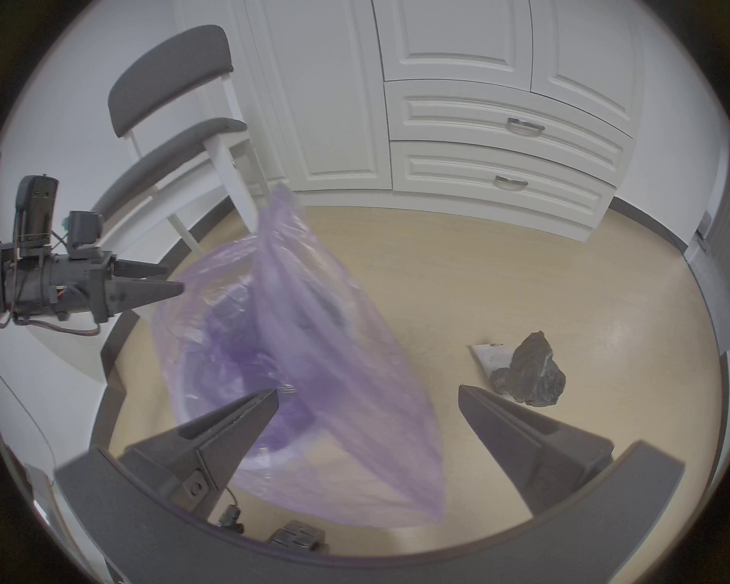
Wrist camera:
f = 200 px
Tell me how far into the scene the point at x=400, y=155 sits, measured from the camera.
Somewhere near 559 millimeters.
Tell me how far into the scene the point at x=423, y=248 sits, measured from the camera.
Somewhere near 587 millimeters.
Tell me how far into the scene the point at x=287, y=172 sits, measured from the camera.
Somewhere near 728 millimeters.
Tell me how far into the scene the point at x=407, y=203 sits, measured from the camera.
Somewhere near 711 millimeters.
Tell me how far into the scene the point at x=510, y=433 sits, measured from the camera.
Somewhere near 50 millimeters.
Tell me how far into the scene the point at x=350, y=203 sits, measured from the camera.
Somewhere near 794 millimeters.
